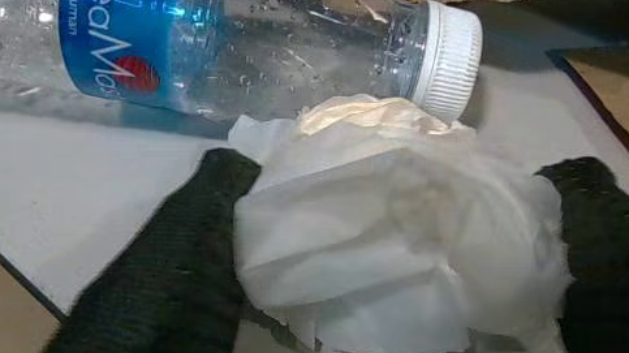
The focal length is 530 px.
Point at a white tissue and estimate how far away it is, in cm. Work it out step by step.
Position in the image: (391, 237)
Edges: (236, 238), (559, 215)
Size in the image = √((559 - 236)² + (238 - 215)²) = 324 px
Actual size ≈ 5.0 cm
Depth = focal length × actual size / size in the image = 530 × 5.0 / 324 = 8.2 cm
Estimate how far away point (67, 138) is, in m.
0.134
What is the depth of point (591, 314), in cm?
7.4
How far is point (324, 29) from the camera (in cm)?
12.0
